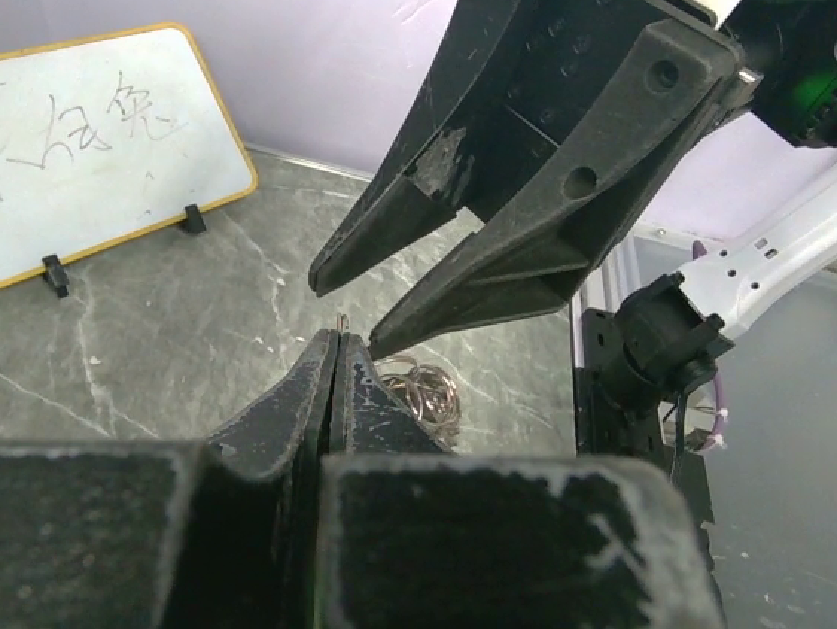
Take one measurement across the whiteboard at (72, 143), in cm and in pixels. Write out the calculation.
Physical size ≈ 21.3 cm
Opposite edges: (36, 48), (111, 245)
Size in pixels = √((111 − 36)² + (245 − 48)²) = 211 px
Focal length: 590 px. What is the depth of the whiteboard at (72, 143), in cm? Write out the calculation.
Depth = focal length × physical size / size in pixels = 590 × 21.3 / 211 = 59.6 cm
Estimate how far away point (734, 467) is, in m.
0.557
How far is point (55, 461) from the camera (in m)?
0.034
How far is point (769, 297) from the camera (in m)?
0.447
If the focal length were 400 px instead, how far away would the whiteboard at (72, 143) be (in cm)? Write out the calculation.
Depth = focal length × physical size / size in pixels = 400 × 21.3 / 211 = 40.4 cm
